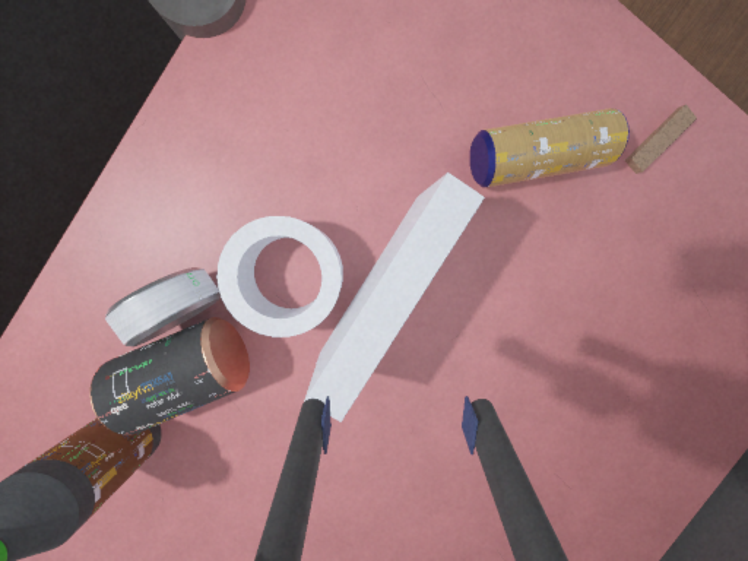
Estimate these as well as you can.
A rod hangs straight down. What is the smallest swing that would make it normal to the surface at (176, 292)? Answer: 44°
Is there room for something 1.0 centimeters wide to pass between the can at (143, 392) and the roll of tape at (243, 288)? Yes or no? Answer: Yes
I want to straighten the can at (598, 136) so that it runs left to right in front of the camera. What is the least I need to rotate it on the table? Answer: 10°
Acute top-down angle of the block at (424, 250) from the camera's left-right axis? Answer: 58°
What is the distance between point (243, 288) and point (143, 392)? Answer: 11.5 centimeters
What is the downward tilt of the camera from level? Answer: 83°
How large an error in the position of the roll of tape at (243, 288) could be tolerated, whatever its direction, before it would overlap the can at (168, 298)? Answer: 0.6 centimeters
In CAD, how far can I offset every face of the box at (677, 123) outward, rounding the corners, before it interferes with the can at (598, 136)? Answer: 3.7 centimeters
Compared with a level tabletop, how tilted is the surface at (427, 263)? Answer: 0°
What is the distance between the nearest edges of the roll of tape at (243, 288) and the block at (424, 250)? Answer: 1.6 centimeters
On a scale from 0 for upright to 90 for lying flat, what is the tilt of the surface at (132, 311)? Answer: 89°
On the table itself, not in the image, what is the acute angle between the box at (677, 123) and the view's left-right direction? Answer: 45°
